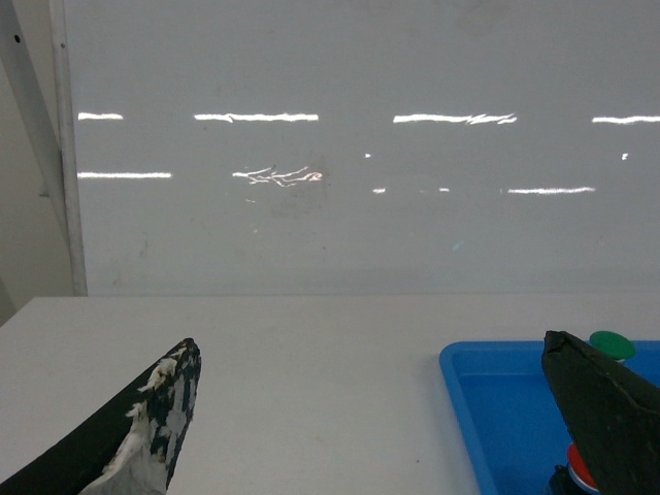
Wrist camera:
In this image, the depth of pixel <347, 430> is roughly forty-one centimetres.
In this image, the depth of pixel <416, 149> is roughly sixty centimetres.
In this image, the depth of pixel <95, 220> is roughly sixty-one centimetres.
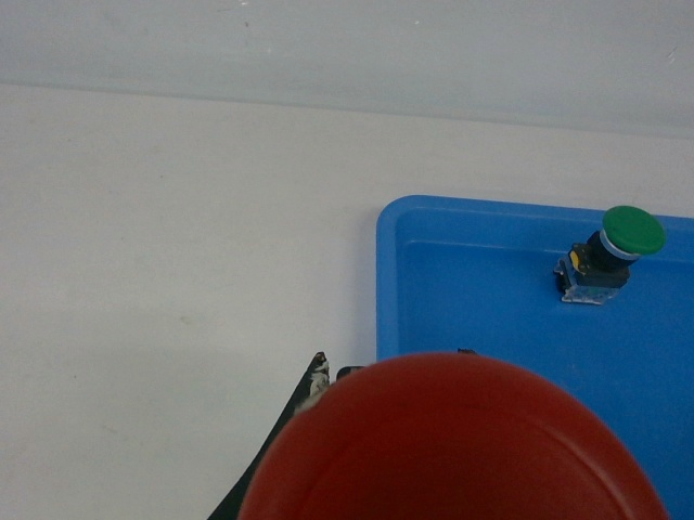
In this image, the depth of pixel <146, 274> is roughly thirty-two centimetres.
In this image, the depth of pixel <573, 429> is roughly seven centimetres.
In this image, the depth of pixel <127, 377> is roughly twenty-seven centimetres.
